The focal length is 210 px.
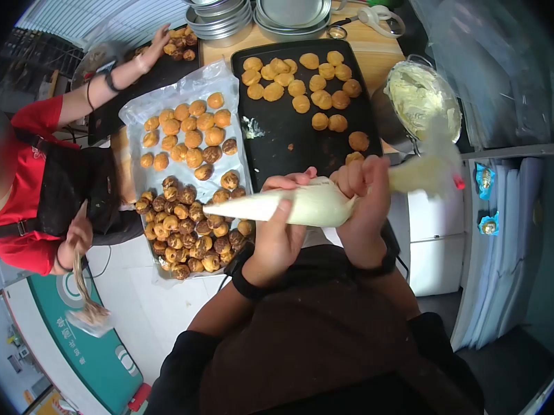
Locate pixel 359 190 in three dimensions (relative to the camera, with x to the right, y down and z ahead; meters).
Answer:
(0.103, -0.022, 0.253)

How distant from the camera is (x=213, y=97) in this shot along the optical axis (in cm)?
58.2

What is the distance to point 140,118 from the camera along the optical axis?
0.60 metres

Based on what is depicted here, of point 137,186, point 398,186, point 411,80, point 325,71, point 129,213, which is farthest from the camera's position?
point 129,213

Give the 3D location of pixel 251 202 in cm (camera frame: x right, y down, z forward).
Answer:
(-3.0, -0.6, 25.0)

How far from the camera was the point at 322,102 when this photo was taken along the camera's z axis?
566 millimetres

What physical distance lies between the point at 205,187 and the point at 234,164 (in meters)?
0.12

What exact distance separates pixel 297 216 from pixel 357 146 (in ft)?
1.42

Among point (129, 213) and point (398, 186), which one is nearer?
point (398, 186)

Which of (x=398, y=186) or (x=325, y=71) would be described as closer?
(x=398, y=186)

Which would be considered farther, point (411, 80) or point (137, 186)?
point (137, 186)

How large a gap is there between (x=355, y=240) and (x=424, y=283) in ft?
2.82

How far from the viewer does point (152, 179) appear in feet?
2.12

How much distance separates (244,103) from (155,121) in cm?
31.8

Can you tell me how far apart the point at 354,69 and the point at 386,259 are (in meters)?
0.60

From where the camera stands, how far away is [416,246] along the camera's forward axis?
2.761 feet

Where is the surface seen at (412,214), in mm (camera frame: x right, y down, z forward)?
(599, 23, 801)

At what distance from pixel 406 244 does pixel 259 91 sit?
0.87m

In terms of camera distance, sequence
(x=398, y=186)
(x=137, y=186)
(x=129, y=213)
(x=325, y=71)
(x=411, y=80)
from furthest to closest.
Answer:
(x=129, y=213) → (x=137, y=186) → (x=325, y=71) → (x=411, y=80) → (x=398, y=186)

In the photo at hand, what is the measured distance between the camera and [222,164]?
640 millimetres

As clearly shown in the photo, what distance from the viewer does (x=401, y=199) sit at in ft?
2.72

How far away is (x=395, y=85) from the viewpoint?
492 mm

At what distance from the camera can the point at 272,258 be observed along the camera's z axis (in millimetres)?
272
